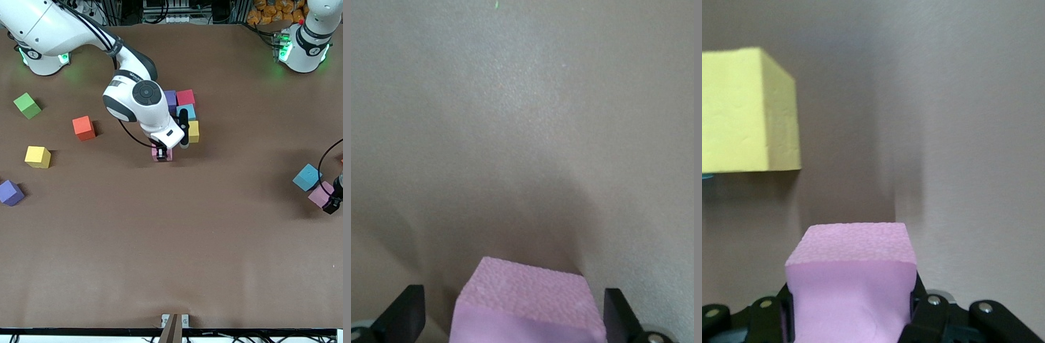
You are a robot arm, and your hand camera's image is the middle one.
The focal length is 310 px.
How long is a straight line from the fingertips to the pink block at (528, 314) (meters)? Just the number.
0.048
